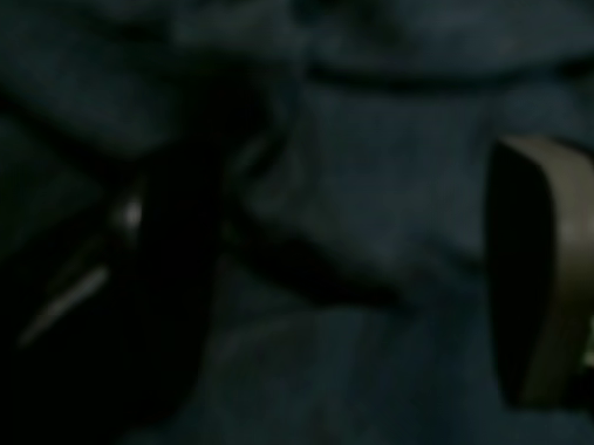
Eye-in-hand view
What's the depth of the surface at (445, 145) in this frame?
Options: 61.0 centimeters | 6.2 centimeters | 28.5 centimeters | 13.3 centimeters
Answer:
13.3 centimeters
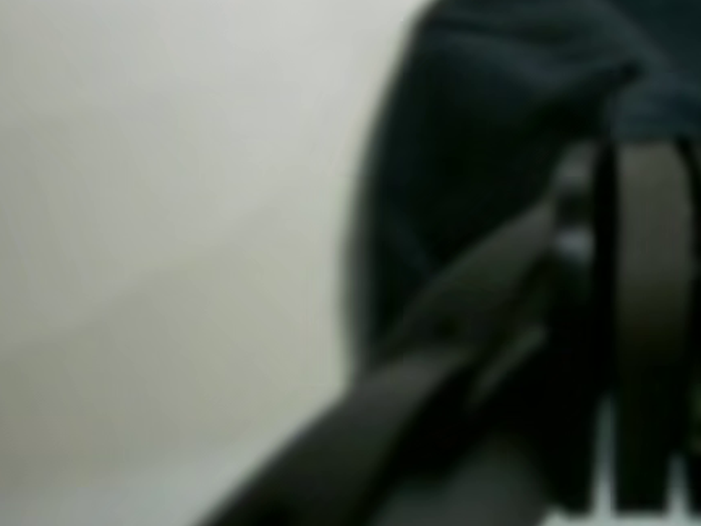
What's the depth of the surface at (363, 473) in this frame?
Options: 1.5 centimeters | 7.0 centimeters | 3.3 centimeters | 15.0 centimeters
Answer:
7.0 centimeters
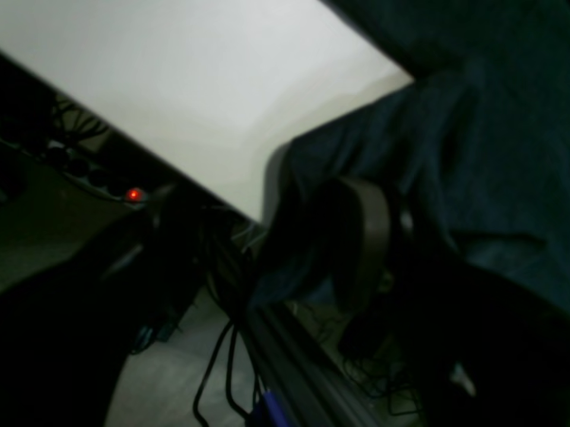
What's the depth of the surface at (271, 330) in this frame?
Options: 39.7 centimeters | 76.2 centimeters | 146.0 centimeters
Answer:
39.7 centimeters
